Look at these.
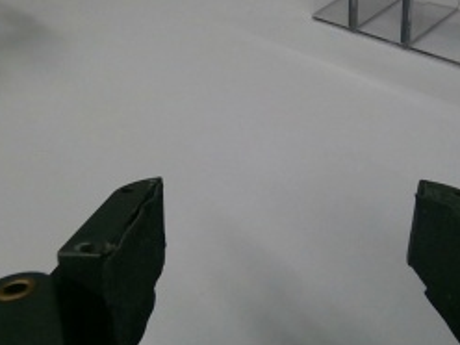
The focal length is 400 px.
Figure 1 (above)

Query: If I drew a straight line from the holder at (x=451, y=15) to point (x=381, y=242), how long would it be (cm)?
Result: About 13.9 cm
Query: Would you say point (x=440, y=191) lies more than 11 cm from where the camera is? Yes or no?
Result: No
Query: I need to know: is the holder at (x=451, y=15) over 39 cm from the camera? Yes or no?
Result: No
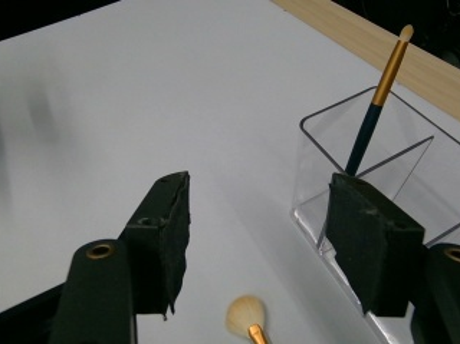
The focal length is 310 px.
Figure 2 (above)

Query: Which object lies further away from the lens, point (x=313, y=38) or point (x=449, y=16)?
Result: Point (x=449, y=16)
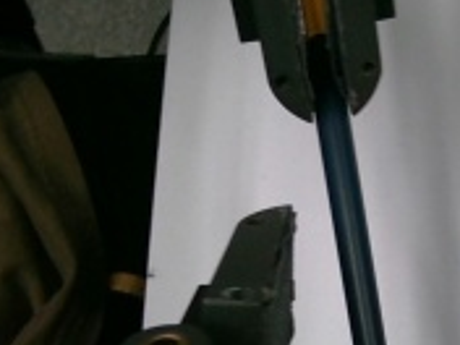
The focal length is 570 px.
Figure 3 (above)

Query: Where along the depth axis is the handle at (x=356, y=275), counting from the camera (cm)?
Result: About 11.6 cm
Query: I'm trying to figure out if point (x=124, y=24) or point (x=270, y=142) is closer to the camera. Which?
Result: Point (x=270, y=142)
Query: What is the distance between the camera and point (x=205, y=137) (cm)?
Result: About 24.8 cm
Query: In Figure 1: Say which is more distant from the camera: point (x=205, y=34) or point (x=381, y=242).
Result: Point (x=205, y=34)
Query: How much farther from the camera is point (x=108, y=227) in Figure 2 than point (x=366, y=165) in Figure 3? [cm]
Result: 3.6 cm
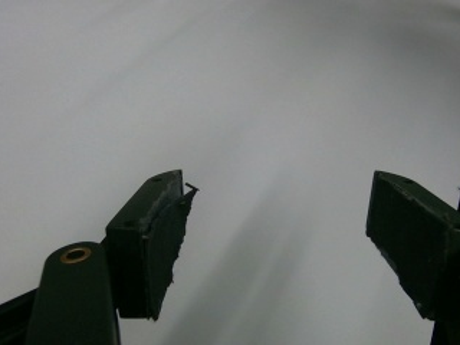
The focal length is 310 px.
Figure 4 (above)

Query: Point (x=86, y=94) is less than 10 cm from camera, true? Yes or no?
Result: No
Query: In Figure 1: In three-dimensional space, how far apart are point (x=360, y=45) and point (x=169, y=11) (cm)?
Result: About 18.5 cm
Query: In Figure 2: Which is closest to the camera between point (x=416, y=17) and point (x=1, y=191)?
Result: Point (x=1, y=191)
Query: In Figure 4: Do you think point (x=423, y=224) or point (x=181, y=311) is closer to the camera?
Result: Point (x=423, y=224)
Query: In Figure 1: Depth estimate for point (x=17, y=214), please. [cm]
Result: About 22.5 cm
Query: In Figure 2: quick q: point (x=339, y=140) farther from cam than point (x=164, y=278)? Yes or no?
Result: Yes
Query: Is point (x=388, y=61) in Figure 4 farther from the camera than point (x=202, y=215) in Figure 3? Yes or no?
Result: Yes
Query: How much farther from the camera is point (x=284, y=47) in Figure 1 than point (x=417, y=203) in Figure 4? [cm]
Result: 20.2 cm
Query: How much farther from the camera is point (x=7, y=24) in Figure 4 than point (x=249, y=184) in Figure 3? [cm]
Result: 4.9 cm
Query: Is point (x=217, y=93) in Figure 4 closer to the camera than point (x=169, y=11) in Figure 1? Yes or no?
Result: Yes
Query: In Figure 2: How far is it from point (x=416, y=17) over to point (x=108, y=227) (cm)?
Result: About 136.3 cm
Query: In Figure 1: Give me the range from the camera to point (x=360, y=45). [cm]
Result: About 26.0 cm
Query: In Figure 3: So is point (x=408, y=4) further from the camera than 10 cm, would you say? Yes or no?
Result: Yes
